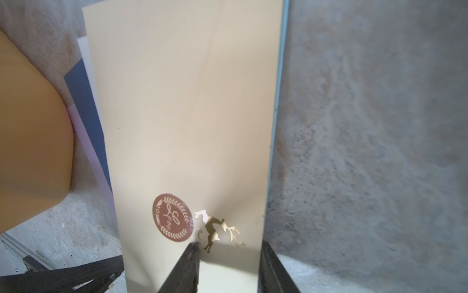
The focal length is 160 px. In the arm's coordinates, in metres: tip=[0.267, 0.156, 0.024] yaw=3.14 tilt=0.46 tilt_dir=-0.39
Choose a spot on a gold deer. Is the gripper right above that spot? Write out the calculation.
Gold deer: at (215, 228)
Where the gripper would land: (227, 248)
Error right in the image ~ -0.006 m
Error up in the image ~ 0.013 m
Image right, in the arm's axes = (cos(yaw), sin(yaw)) = (cos(3.14), sin(3.14)) = (-1.000, 0.002)
Image up, in the arm's axes = (-sin(yaw), cos(yaw)) = (-0.002, -1.000)
Move = error right * image right + error up * image up = -0.006 * (-1.000, 0.002) + 0.013 * (-0.002, -1.000) = (0.006, -0.013) m
Goal = tip + move = (0.267, 0.156) + (0.006, -0.013) = (0.273, 0.143) m
Length of the move = sqrt(0.006**2 + (-0.013)**2) = 0.014 m
Lined up (within 0.02 m)? 0.014 < 0.02, so yes
